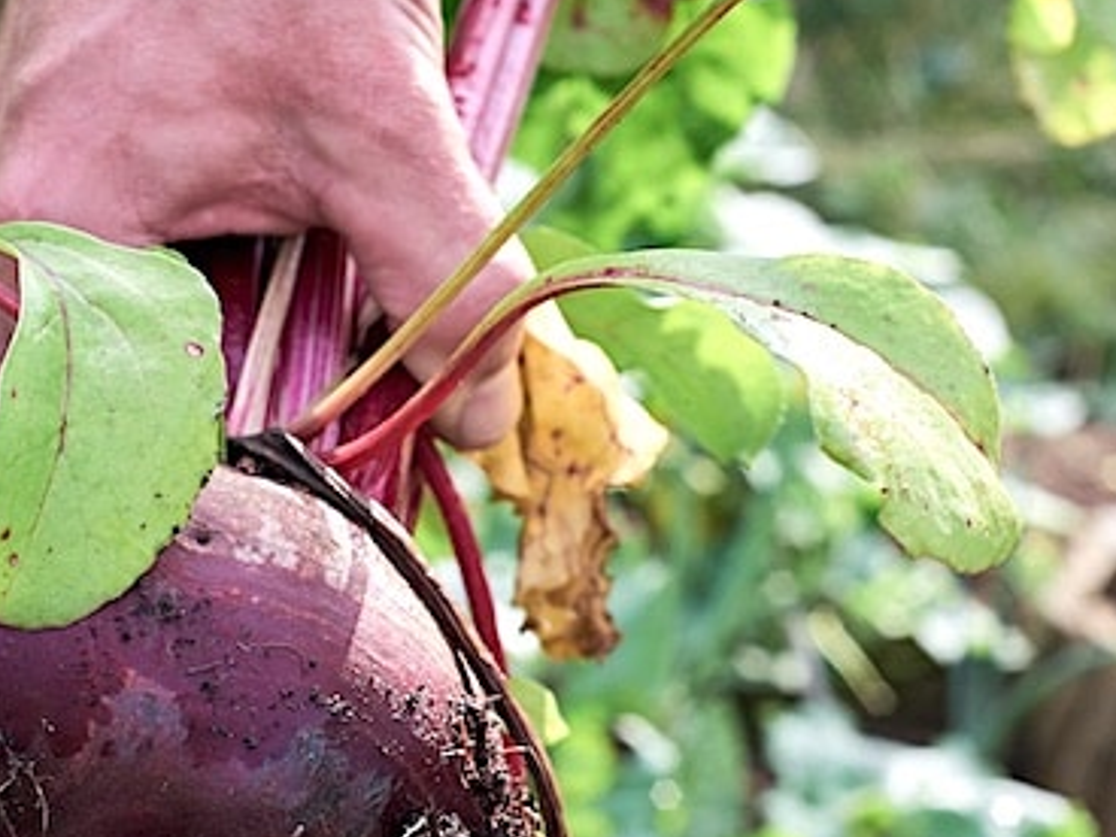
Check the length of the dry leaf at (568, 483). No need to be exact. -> Roughly 3 in.
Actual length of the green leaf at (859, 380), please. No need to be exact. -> Roughly 3 in.
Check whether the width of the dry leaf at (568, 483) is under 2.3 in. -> Yes.
